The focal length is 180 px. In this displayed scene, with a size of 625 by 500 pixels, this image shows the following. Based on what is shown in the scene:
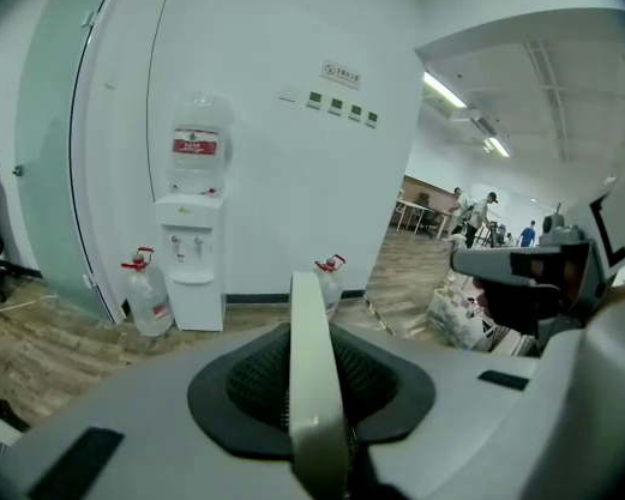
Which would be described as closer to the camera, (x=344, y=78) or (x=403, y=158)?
(x=344, y=78)

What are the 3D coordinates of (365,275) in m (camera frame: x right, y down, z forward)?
(0.453, 0.218, 1.518)

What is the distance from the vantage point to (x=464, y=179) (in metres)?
4.023

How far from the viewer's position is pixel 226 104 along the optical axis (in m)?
0.565

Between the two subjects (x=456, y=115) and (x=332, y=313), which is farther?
(x=456, y=115)

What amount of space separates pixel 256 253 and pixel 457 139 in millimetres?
5176

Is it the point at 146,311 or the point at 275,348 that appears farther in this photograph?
the point at 146,311

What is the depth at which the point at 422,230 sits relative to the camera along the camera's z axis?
457.5 cm

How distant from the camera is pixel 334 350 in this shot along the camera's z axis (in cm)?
8.7

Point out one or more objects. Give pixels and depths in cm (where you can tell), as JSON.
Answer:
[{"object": "water dispenser", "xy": [192, 261]}, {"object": "jug", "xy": [149, 302], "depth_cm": 72.5}]

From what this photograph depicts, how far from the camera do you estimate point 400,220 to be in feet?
13.106

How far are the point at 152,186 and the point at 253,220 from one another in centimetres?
59.0

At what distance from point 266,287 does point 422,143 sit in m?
4.209

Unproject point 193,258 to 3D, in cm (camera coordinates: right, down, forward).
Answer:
(-56.3, 4.4, 76.6)

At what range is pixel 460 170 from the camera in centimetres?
384.8

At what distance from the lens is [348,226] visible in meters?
1.226

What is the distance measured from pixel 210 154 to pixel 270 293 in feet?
3.253

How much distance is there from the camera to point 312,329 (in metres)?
0.096
